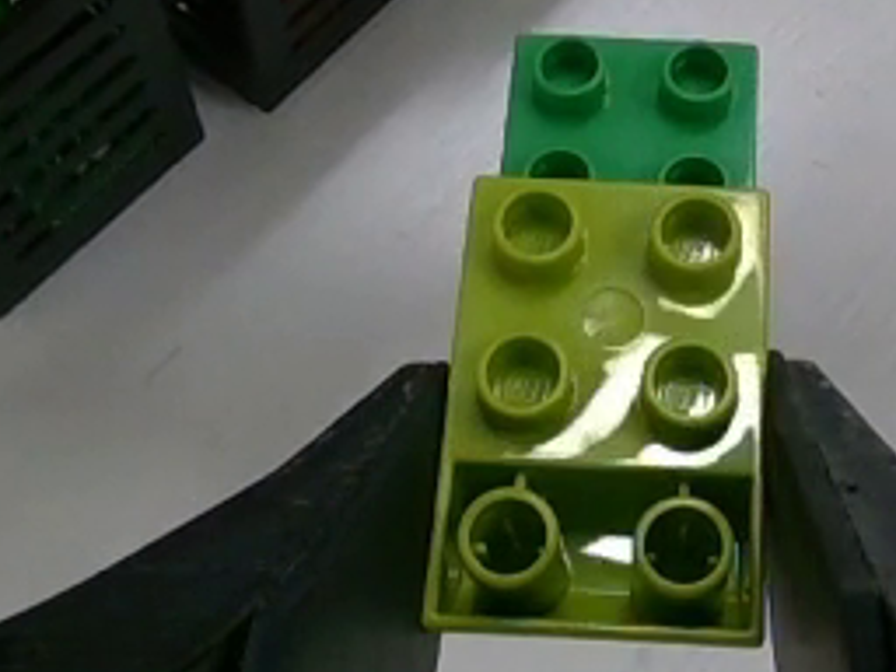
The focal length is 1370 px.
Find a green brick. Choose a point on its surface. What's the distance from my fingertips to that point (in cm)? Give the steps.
Where the fingertips would meet: pixel (600, 389), depth ≈ 14.9 cm
Green brick: pixel (631, 110), depth ≈ 15.0 cm
Forward = object depth - fingertip depth = 15.0 - 14.9 = 0.1 cm
Right of the fingertips ≈ 0.3 cm
Down from the fingertips ≈ -3.0 cm
Total distance = √(forward² + right² + down²) = √(0.1² + 0.3² + (-3.0)²) = 3.0 cm
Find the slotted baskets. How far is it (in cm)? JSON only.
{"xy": [50, 99], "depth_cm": 31.6}
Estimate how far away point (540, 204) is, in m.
0.141
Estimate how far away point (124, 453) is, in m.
0.353
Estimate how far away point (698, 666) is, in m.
0.351
